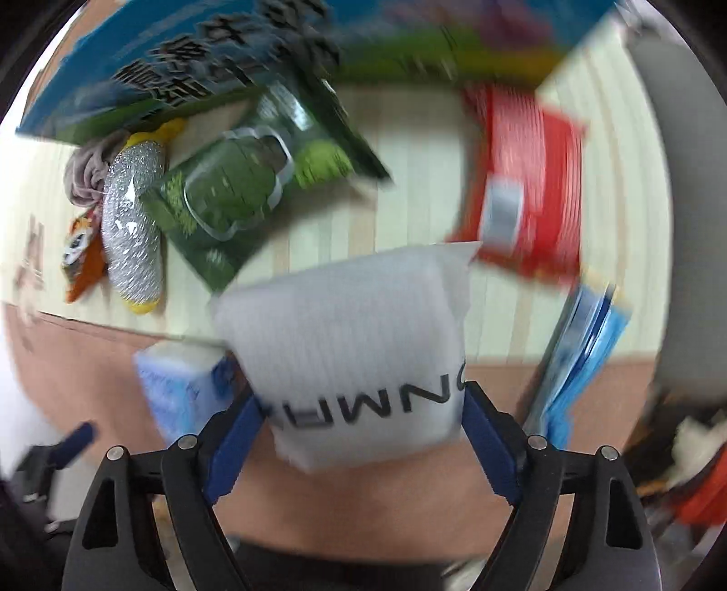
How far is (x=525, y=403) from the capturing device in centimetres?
21.2

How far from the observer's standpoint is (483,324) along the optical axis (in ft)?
0.66

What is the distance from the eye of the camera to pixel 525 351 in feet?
0.66

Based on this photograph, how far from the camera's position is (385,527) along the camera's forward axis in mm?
257

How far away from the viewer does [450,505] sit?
0.799 ft

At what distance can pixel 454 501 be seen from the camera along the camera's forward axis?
0.24 m

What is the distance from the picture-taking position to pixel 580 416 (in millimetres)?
215
